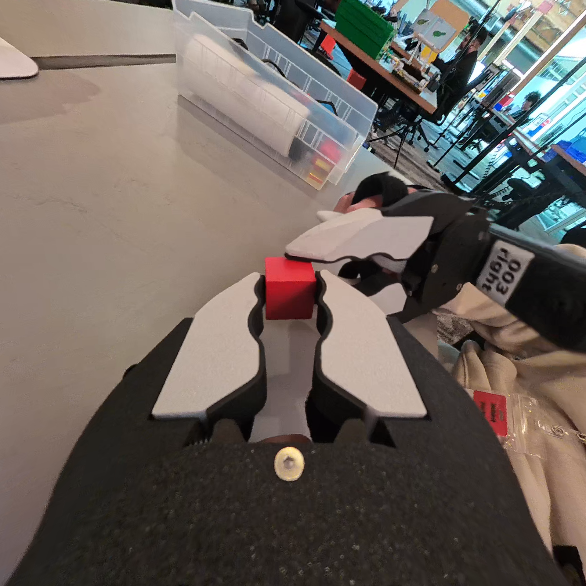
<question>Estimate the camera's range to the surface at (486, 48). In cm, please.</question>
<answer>It's 428.3 cm away.</answer>
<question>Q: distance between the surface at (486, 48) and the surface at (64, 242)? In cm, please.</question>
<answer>That's roughly 686.9 cm.</answer>
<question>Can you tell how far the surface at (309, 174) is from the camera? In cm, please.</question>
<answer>38.9 cm or so.</answer>
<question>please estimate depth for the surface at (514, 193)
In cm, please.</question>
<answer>Estimated at 304.0 cm.</answer>
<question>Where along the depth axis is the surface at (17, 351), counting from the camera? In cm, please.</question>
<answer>Approximately 14.7 cm.</answer>
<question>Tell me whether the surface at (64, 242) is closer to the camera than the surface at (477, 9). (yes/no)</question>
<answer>yes</answer>
